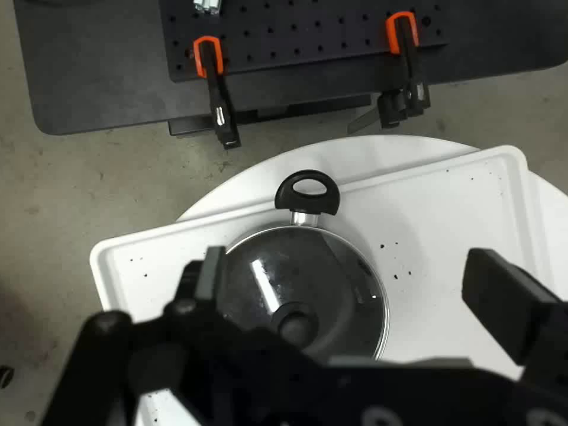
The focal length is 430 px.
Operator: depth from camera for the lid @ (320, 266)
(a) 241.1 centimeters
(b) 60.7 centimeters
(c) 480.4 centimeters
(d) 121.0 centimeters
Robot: b
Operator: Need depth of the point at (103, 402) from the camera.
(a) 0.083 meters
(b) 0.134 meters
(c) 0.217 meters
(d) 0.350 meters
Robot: a
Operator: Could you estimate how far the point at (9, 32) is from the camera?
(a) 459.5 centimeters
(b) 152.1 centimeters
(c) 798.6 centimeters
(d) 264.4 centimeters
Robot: b
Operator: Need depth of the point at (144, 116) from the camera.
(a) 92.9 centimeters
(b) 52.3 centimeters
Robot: b
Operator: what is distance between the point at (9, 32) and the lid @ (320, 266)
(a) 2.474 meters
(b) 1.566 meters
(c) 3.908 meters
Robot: b
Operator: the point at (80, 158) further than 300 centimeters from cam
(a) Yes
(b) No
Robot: b
